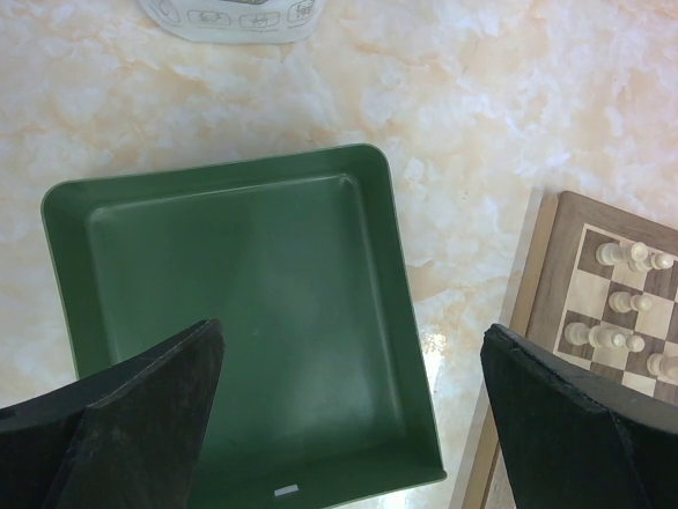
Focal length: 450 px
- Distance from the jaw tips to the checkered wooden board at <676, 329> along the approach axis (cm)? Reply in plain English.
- The fingertips would come level with the checkered wooden board at <676, 329> after a forward move of 11.1 centimeters.
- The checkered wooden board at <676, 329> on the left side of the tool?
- no
